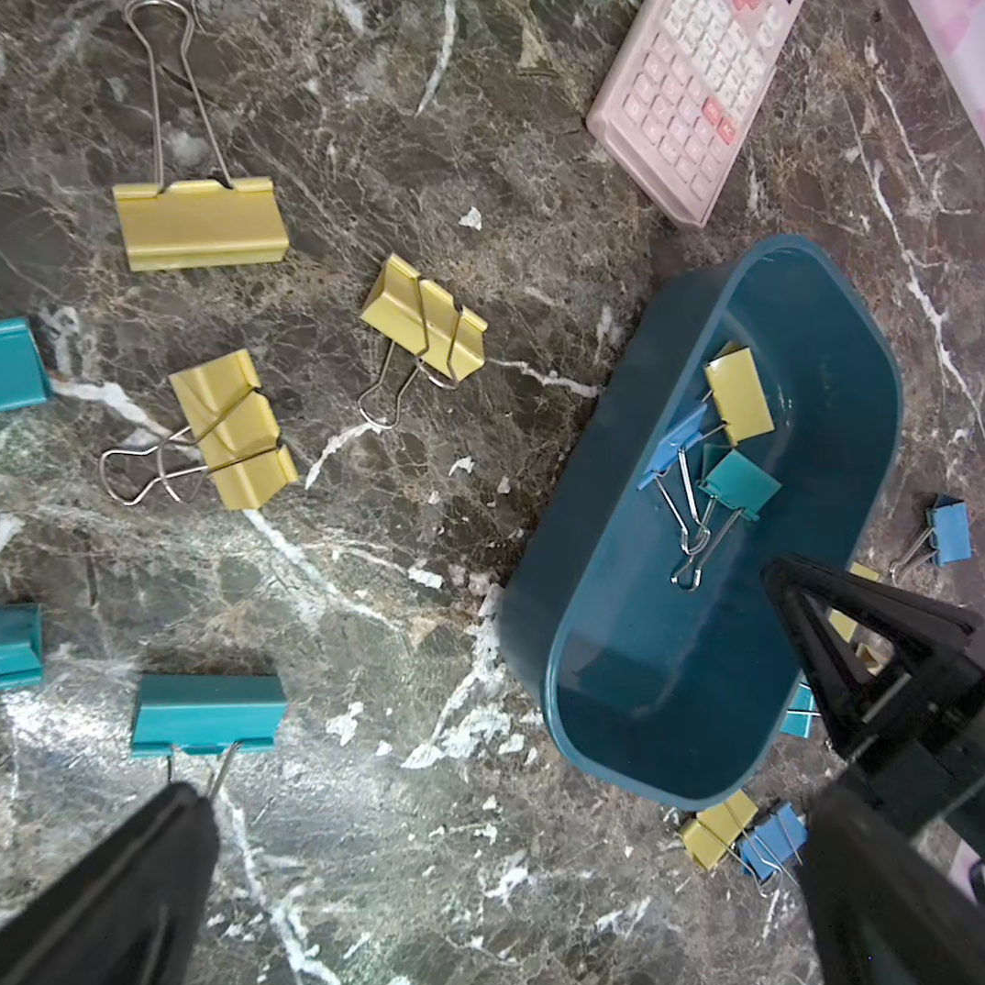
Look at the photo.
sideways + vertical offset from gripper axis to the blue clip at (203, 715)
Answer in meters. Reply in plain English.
To center the blue clip at (203, 715) on the tool axis, the gripper moves 0.111 m left and 0.091 m down.
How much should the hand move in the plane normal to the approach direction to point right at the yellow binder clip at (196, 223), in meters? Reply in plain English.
Aligning the claw with the yellow binder clip at (196, 223) in the end effector's frame takes 0.104 m left and 0.063 m up.
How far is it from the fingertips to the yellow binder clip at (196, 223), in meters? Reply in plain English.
Distance from the claw tips to the yellow binder clip at (196, 223) is estimated at 0.200 m.
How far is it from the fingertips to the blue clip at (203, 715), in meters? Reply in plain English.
Distance from the claw tips to the blue clip at (203, 715) is estimated at 0.177 m.
